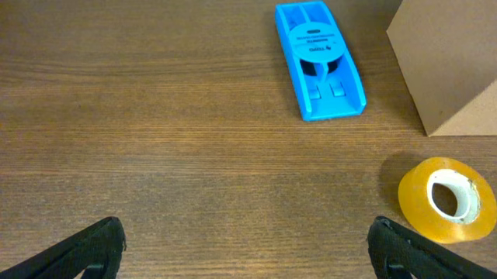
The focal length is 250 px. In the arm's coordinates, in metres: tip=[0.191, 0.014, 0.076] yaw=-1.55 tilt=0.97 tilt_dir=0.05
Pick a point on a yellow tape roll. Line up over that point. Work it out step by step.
Yellow tape roll: pixel (464, 227)
Where the gripper would land: (252, 252)
Error right in the image ≈ 0.135 m
Error up in the image ≈ 0.012 m
Image right, in the arm's axes = (cos(yaw), sin(yaw)) = (cos(-1.55), sin(-1.55)) = (0.021, -1.000)
Image up, in the arm's axes = (-sin(yaw), cos(yaw)) = (1.000, 0.021)
Move = error right × image right + error up × image up = 0.135 × (0.021, -1.000) + 0.012 × (1.000, 0.021) = (0.015, -0.135) m
New position = tip + move = (0.191, 0.014) + (0.015, -0.135) = (0.206, -0.121) m
Length of the move = √(0.015² + (-0.135)²) = 0.136 m
Lined up before moving (within 0.02 m)? 0.136 ≥ 0.02, so no
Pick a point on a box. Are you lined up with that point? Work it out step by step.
Box: pixel (443, 30)
Where the gripper would land: (252, 252)
Error right in the image ≈ 0.150 m
Error up in the image ≈ 0.154 m
Image right, in the arm's axes = (cos(yaw), sin(yaw)) = (cos(-1.55), sin(-1.55)) = (0.021, -1.000)
Image up, in the arm's axes = (-sin(yaw), cos(yaw)) = (1.000, 0.021)
Move = error right × image right + error up × image up = 0.150 × (0.021, -1.000) + 0.154 × (1.000, 0.021) = (0.157, -0.147) m
New position = tip + move = (0.191, 0.014) + (0.157, -0.147) = (0.348, -0.133) m
Length of the move = √(0.157² + (-0.147)²) = 0.215 m
Lined up (within 0.02 m)? 0.215 ≥ 0.02, so no
